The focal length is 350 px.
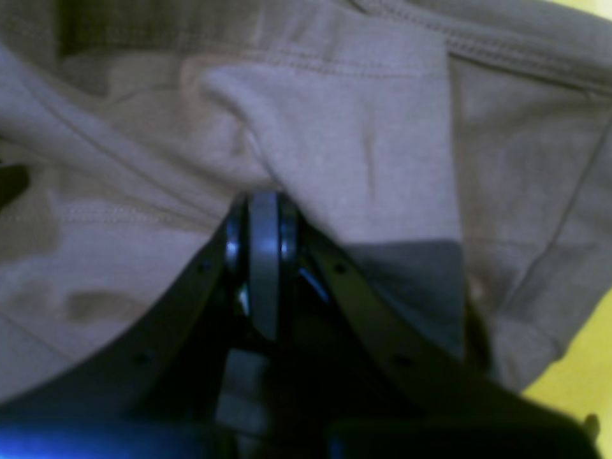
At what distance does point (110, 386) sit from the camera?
0.158 ft

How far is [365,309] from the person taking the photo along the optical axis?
73 millimetres

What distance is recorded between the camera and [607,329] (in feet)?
0.39

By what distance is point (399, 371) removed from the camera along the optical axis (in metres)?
0.06

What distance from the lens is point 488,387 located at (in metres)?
0.06

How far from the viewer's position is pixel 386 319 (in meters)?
0.07

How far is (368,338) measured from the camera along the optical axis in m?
0.07

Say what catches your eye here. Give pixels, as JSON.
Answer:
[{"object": "T-shirt", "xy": [344, 141]}]

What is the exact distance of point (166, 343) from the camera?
0.190 ft
